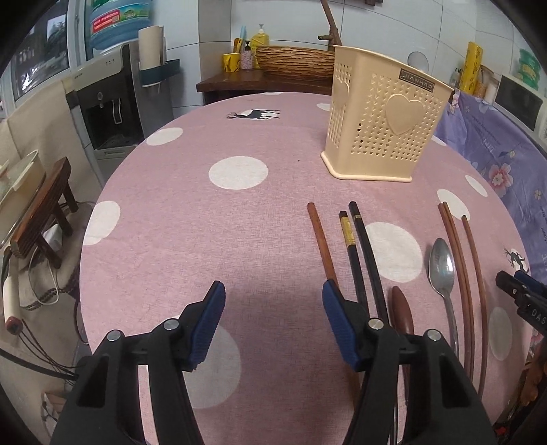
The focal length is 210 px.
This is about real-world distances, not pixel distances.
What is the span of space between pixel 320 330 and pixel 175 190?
0.20 metres

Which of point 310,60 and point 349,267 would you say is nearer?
point 349,267

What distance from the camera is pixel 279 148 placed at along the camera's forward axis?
0.28m

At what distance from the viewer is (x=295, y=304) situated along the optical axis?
14.3 centimetres

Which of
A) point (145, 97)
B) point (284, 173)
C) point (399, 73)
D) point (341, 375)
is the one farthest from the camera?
point (145, 97)

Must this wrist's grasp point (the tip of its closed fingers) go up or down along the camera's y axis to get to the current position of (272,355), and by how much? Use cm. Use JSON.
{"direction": "down", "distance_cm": 4.6}

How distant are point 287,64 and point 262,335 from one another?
0.82 metres

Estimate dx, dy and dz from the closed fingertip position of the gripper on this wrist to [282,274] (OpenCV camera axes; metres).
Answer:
(0.007, -0.001, 0.028)

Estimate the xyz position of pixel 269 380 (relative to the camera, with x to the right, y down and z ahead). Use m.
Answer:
(-0.003, 0.095, 0.108)

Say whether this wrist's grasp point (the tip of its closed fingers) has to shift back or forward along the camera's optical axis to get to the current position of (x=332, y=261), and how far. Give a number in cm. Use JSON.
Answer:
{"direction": "forward", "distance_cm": 3.7}

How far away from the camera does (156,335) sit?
6.4 centimetres

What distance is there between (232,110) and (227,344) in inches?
16.47

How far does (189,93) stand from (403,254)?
95.8 cm

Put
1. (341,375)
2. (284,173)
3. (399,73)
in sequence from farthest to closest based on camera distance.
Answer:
(284,173), (399,73), (341,375)

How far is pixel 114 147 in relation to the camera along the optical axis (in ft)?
2.05

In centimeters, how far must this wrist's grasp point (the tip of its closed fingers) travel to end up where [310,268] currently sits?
4.3

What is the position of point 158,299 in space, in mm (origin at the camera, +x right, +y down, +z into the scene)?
(-89, 53, 137)

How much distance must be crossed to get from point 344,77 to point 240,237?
0.19 meters

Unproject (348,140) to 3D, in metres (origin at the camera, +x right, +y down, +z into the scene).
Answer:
(0.080, -0.096, 0.201)

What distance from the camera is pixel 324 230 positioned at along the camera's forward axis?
18.8 cm

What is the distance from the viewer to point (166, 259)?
0.525ft

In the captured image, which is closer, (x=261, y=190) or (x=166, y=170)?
(x=261, y=190)

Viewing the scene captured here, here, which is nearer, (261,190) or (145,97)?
(261,190)

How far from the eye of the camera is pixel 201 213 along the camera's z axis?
194mm

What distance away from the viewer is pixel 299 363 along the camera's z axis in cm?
11.6

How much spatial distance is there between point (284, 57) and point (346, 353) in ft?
2.75

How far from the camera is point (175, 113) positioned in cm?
79.2
